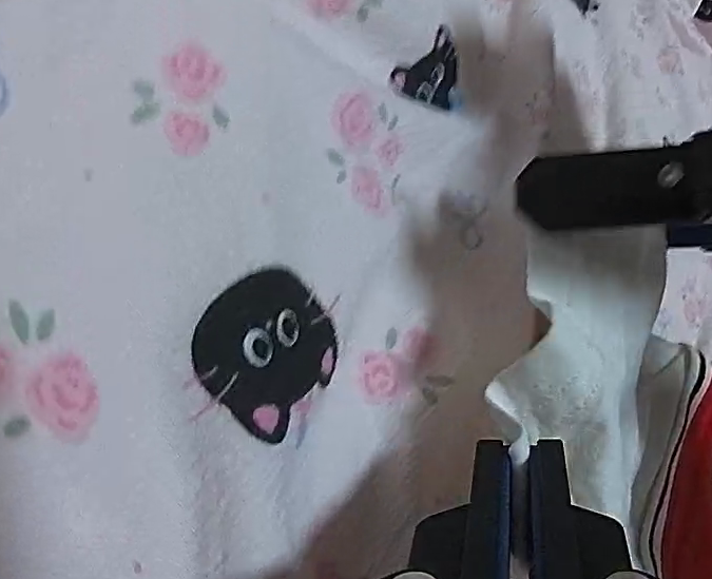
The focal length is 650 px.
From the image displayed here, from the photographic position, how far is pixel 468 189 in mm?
174

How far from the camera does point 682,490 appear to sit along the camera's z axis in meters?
0.212

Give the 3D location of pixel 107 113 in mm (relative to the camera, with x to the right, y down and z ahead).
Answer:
(-42, -28, 98)

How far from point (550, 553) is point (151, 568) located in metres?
0.057

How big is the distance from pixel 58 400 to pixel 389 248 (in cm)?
8.2

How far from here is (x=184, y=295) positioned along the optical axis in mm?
102

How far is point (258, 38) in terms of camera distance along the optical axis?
12.7cm

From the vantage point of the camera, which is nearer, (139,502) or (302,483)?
(139,502)

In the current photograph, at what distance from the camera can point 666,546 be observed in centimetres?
19.5

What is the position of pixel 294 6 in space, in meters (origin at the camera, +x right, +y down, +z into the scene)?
(-0.016, -0.063, 0.138)

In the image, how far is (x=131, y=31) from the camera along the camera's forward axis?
103 millimetres

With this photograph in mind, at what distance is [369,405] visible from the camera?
4.96 inches

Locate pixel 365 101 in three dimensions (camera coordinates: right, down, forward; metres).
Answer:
(0.001, -0.044, 0.150)

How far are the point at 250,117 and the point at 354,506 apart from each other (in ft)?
0.247

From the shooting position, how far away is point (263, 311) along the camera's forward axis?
11.3 cm

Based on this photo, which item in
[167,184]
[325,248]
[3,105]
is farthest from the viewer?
[325,248]

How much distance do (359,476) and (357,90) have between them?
0.285 feet

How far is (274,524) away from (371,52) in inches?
4.45

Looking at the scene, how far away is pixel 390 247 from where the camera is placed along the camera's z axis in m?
0.144

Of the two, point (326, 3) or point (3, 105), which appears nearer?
point (3, 105)

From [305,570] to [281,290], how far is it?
4.9cm

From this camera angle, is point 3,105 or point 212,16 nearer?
point 3,105

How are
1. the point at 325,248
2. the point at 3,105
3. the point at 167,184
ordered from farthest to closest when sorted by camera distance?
the point at 325,248, the point at 167,184, the point at 3,105
